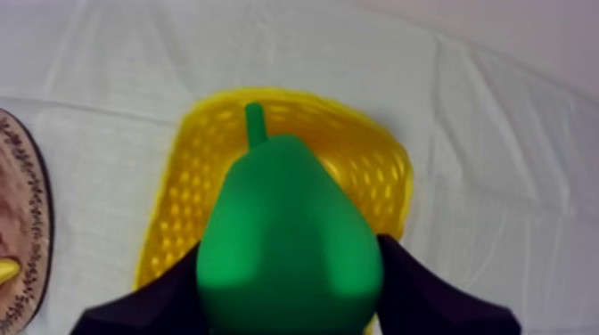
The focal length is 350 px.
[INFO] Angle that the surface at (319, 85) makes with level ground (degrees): 0°
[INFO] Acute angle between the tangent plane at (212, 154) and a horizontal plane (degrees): 73°
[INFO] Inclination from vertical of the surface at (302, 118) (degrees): 16°
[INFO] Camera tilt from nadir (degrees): 9°
